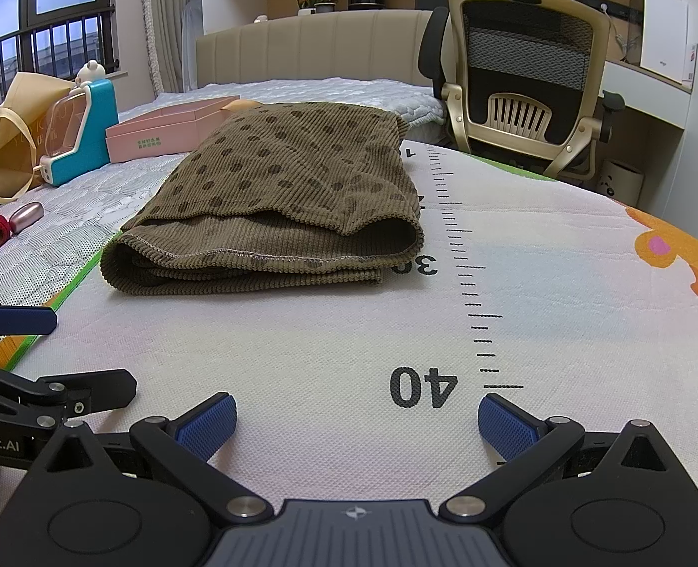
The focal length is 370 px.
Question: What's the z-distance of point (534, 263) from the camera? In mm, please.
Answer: 241

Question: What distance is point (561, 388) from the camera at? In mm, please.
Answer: 157

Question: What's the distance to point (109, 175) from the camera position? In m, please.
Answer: 0.486

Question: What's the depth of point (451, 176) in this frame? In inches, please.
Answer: 14.2

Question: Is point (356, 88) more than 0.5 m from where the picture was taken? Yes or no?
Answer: Yes.

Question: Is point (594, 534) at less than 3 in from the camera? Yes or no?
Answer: Yes.

